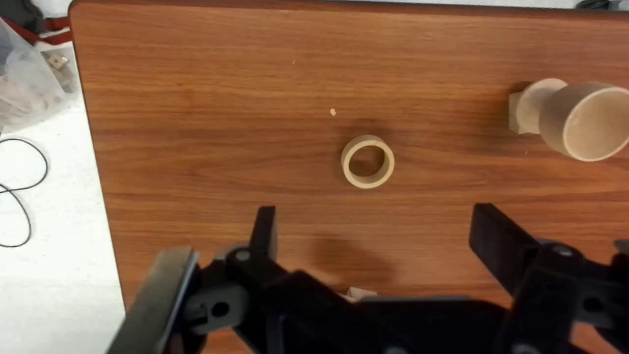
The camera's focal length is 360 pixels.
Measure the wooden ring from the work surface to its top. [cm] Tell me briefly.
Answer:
As it sits, the wooden ring is 1.7 cm tall.
